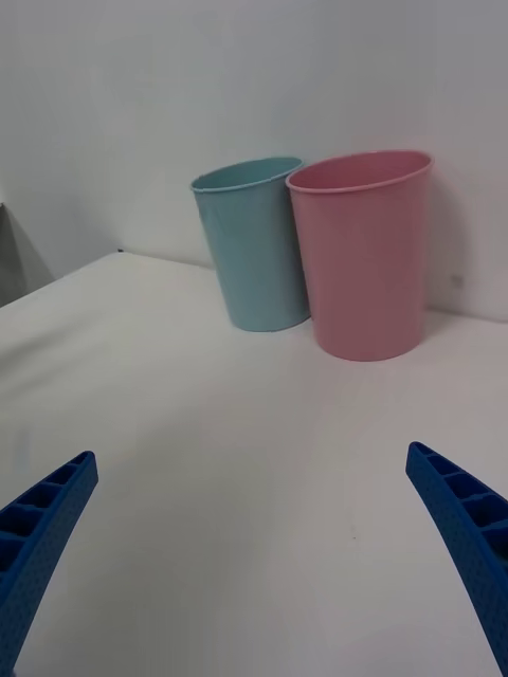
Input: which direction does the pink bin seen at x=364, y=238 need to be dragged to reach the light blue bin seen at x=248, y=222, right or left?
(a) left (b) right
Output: a
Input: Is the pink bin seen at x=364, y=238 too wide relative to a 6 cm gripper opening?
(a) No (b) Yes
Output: b
